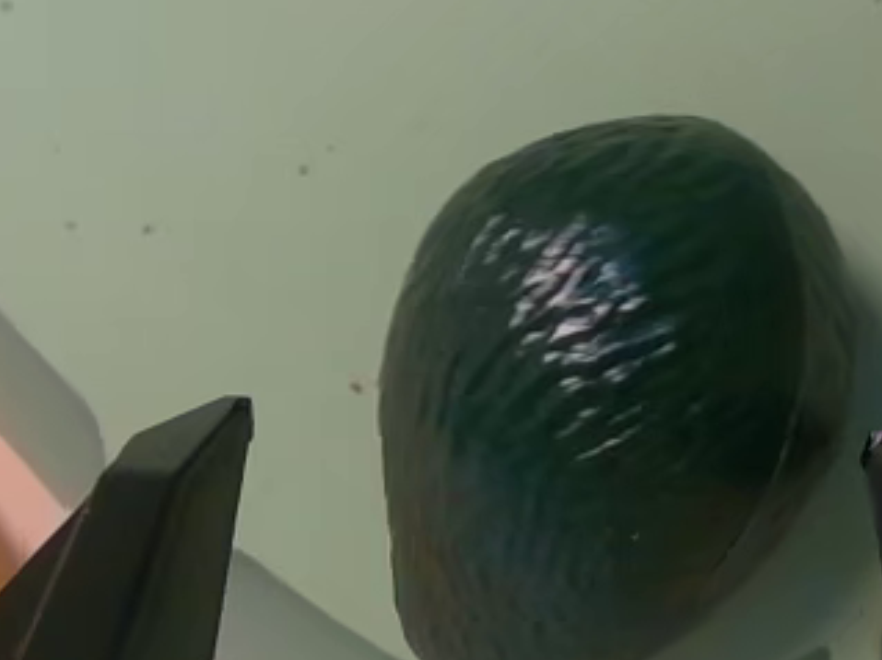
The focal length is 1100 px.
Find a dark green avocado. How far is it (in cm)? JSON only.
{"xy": [615, 379], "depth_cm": 11.2}
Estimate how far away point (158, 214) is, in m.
0.202
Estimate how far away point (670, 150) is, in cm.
11.4
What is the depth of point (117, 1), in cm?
19.7
